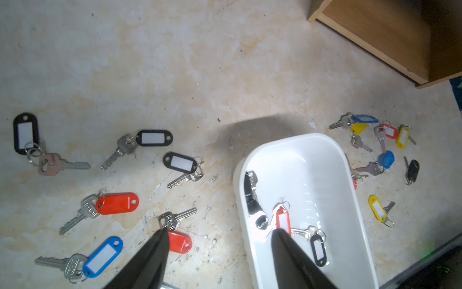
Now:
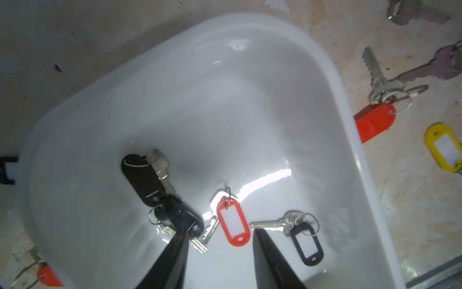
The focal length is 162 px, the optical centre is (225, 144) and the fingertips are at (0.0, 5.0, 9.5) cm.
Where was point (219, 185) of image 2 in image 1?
[280, 199]
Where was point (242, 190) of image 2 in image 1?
[290, 206]
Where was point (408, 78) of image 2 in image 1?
[360, 170]
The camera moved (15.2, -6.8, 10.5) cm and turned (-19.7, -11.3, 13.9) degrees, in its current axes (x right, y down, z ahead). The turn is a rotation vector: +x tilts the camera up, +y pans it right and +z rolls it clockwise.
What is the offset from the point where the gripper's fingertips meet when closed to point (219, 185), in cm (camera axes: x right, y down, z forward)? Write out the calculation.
Same point in image 1: (280, 199)
Lens distortion: small
With the camera's turn undone = (280, 199) rotated by (19.7, 11.3, -13.9) degrees = (321, 125)
Disparity in x = 321 − 219 = 102 px
Pixels from centre = 321 − 225 = 96 px
Depth = (focal length × move right − pixels from centre × move ahead) ÷ disparity = (162 × 15.2 − 96 × 10.5) ÷ 102 = (2462.4 − 1008) ÷ 102 = 1454.4 ÷ 102 = 14.3 cm
Right of the camera ≈ -0.5 cm
Down from the camera ≈ 3.3 cm
From the fingertips = (right, down, depth) − fingertips = (-0.5, 3.3, 14.3) − (0.0, 5.0, 9.5) = (-0.5, -1.7, 4.8) cm
If I closed now, would that point be between the fingertips? no
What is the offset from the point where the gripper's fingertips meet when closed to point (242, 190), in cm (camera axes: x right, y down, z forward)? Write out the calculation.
Same point in image 1: (290, 206)
Lens distortion: small
With the camera's turn undone = (290, 206) rotated by (19.7, 11.3, -13.9) degrees = (333, 129)
Disparity in x = 333 − 242 = 91 px
Pixels from centre = 333 − 225 = 108 px
Depth = (focal length × move right − pixels from centre × move ahead) ÷ disparity = (162 × 15.2 − 108 × 10.5) ÷ 91 = (2462.4 − 1134) ÷ 91 = 1328.4 ÷ 91 = 14.6 cm
Right of the camera ≈ 1.5 cm
Down from the camera ≈ 3.9 cm
From the fingertips = (right, down, depth) − fingertips = (1.5, 3.9, 14.6) − (0.0, 5.0, 9.5) = (1.5, -1.1, 5.1) cm
If I closed now, would that point be between the fingertips? no
